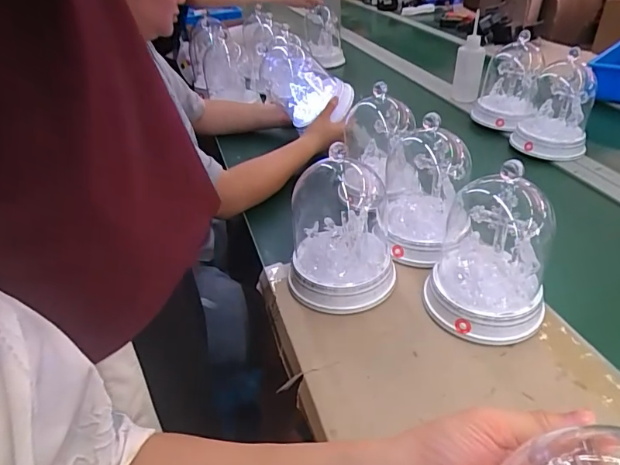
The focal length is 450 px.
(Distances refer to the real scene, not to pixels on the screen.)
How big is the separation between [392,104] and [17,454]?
2.193 feet

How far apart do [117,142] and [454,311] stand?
408mm

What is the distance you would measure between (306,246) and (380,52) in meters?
1.180

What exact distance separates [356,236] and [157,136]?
0.885ft

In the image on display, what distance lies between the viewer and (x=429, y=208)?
704mm

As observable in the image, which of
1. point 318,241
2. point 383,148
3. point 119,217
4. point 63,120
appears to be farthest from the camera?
point 383,148

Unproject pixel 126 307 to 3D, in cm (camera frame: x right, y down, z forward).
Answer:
(-15.1, 6.2, 38.2)

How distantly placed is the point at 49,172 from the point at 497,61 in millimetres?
1014

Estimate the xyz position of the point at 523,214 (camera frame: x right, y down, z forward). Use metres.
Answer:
(0.260, -0.022, 0.530)

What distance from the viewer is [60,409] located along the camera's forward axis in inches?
10.61

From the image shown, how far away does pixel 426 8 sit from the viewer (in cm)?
223.4

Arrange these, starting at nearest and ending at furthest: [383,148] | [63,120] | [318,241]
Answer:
[63,120]
[318,241]
[383,148]

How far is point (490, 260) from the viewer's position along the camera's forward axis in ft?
1.896

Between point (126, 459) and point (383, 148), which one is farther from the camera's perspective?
point (383, 148)

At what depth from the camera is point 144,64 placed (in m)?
0.424

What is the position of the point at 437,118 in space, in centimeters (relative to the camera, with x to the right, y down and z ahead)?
(17.1, -15.3, 59.1)

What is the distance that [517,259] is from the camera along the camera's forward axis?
1.797 ft

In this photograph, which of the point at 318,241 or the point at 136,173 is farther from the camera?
the point at 318,241

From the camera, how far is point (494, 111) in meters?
1.059

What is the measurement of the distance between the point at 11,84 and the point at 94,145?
6.0cm

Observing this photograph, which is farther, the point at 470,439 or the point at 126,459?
the point at 126,459

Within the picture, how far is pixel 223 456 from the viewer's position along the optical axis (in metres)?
0.326

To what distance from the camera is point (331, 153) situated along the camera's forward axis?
540 mm
